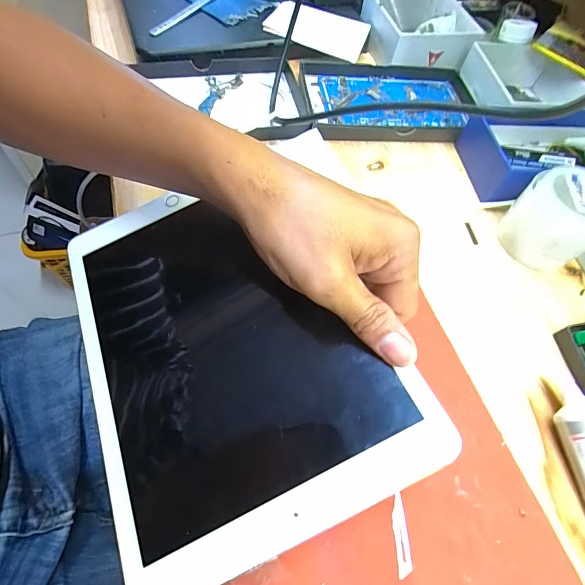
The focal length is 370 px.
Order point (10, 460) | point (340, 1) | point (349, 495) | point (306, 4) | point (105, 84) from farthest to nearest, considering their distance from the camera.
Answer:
point (340, 1) > point (306, 4) > point (10, 460) > point (105, 84) > point (349, 495)

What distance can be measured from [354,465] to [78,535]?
33.9 centimetres

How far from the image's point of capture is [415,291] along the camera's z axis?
0.195m

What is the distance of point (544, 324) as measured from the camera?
0.905ft

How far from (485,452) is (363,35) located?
0.435m

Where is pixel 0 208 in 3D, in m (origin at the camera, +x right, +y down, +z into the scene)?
(-0.963, -0.278, 1.226)

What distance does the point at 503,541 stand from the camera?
0.198m

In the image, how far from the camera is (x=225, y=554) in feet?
0.552

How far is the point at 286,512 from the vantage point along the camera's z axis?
17.1 cm

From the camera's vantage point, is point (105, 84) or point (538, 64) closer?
point (105, 84)

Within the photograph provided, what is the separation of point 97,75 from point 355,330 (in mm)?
199

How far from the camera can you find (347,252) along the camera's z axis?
173mm

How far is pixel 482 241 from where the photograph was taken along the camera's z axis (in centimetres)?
31.1

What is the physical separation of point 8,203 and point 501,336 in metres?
1.486

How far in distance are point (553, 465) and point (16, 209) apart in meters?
1.527

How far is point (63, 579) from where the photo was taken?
0.318 meters

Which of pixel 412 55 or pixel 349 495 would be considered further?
pixel 412 55

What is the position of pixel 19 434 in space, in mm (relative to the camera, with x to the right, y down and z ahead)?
(-253, 132, 345)

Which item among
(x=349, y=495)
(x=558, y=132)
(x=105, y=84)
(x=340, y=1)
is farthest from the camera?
(x=340, y=1)

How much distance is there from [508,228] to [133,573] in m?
0.335

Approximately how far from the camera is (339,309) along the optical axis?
182mm

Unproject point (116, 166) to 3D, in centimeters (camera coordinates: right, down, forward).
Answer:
(-10.6, -7.6, 22.3)

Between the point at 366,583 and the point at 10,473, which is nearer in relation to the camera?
the point at 366,583
